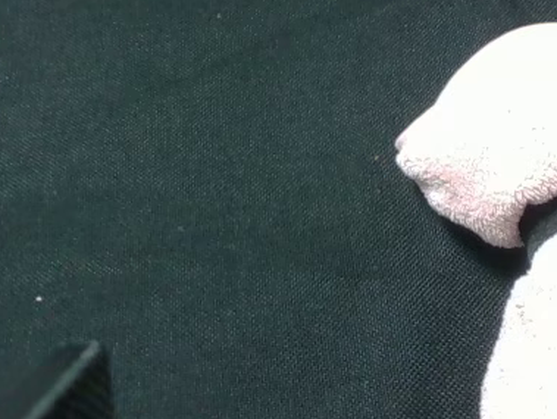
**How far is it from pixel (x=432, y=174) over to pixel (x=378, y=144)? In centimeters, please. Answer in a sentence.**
That's roughly 6.8cm.

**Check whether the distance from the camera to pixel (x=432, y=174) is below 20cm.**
No.

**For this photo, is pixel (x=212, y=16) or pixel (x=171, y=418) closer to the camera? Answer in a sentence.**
Pixel (x=171, y=418) sits closer.

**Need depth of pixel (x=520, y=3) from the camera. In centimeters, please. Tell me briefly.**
Estimated at 44.5cm.

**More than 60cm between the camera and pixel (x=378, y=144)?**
No.

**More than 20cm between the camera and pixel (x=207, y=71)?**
Yes.

